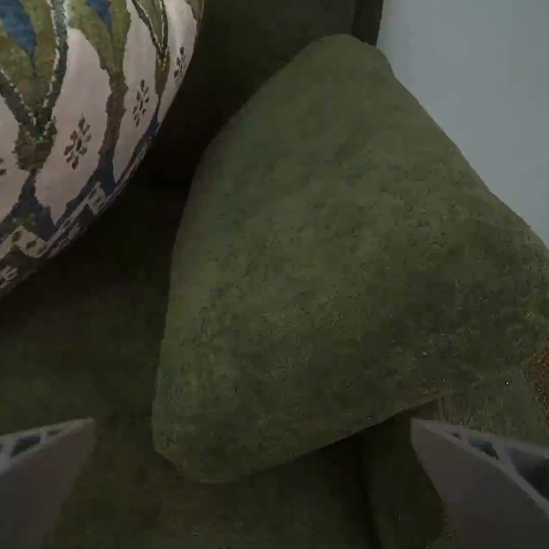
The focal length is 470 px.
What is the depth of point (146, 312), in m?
0.51
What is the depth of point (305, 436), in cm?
30.7
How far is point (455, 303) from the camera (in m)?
0.25
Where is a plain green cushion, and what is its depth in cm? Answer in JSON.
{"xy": [350, 274], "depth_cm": 27.4}
